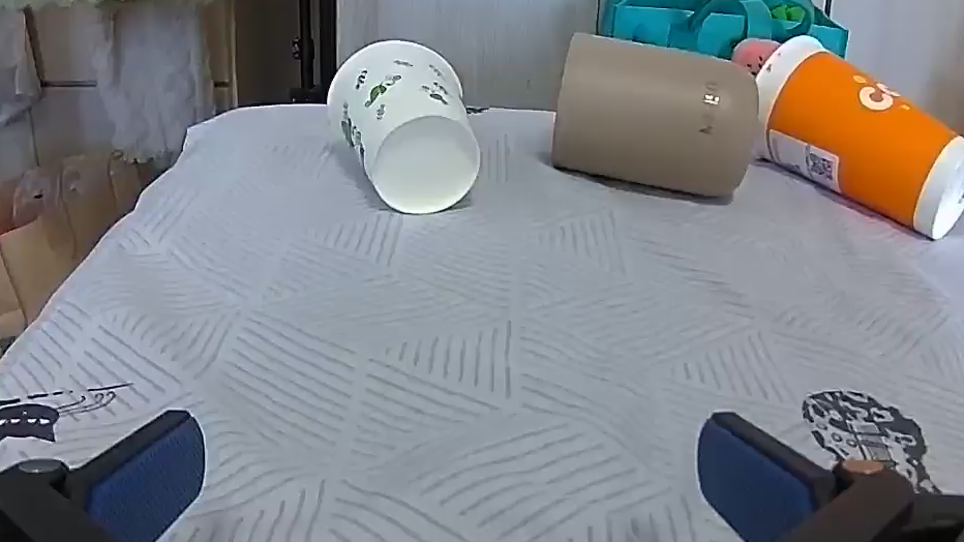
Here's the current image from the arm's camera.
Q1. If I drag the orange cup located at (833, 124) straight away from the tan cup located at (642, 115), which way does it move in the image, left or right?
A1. right

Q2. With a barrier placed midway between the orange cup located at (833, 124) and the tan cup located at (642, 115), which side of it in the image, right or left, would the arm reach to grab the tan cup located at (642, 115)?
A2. left

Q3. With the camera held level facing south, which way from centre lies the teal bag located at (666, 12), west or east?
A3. west

